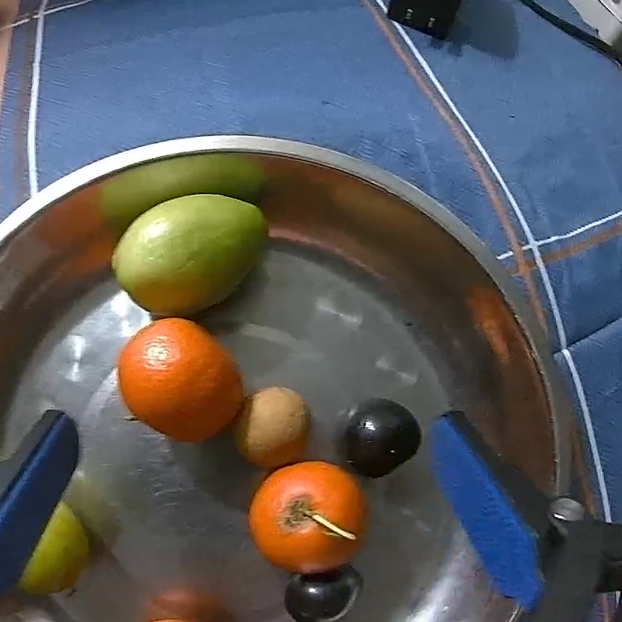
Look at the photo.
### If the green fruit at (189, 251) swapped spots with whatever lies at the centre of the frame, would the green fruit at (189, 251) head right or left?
right

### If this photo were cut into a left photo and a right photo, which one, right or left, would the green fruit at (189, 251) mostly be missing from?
right

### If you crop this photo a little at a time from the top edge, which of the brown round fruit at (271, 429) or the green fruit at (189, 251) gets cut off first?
the green fruit

